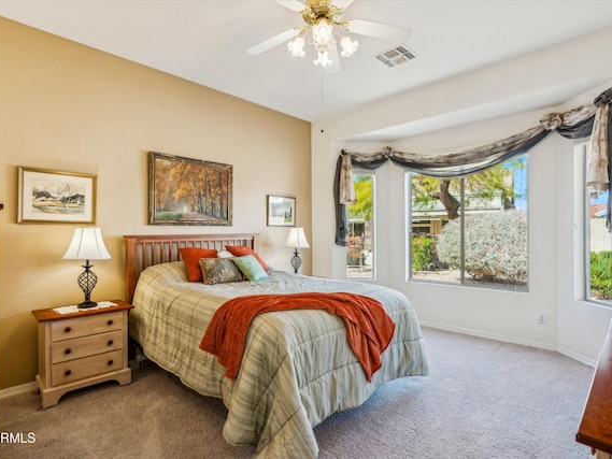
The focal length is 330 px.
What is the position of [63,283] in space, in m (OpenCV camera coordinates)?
(-2.21, 0.49, 3.03)

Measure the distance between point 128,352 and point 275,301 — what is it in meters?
2.00

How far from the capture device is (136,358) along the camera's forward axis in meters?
3.32

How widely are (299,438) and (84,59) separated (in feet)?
12.1

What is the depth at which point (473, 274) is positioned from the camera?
4.50 meters

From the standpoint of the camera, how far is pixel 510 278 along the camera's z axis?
13.8 feet

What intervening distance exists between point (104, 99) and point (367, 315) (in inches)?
127

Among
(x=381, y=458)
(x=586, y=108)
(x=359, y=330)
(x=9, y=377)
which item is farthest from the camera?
(x=586, y=108)

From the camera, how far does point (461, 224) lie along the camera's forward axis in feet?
15.1

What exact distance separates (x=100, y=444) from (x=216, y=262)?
5.59 feet

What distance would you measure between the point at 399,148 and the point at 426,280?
1991 millimetres

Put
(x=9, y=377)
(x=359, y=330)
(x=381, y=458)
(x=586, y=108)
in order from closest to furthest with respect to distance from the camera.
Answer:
(x=381, y=458)
(x=359, y=330)
(x=9, y=377)
(x=586, y=108)

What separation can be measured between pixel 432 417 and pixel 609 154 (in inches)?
109

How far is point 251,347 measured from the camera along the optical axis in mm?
1953

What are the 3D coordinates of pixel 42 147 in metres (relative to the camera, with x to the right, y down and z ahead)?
(-2.33, -0.72, 2.93)

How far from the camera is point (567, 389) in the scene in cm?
280

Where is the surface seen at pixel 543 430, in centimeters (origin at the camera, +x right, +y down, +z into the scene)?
(157, 133, 224)

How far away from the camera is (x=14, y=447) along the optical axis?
6.71 ft

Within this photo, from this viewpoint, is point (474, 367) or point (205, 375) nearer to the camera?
point (205, 375)

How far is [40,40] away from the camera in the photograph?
2928 millimetres

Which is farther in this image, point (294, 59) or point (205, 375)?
point (294, 59)

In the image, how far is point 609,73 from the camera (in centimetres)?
299
